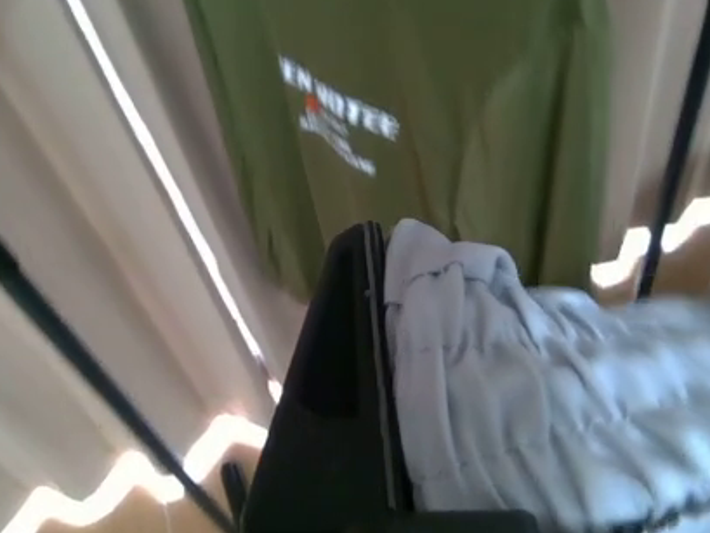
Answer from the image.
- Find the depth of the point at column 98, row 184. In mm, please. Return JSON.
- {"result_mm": 688}
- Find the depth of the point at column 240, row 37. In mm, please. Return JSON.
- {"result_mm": 597}
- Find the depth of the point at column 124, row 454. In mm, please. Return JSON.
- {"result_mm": 1072}
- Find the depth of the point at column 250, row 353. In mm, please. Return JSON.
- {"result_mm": 957}
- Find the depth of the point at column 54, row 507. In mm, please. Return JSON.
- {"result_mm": 1073}
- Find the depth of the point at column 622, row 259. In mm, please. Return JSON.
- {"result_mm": 1209}
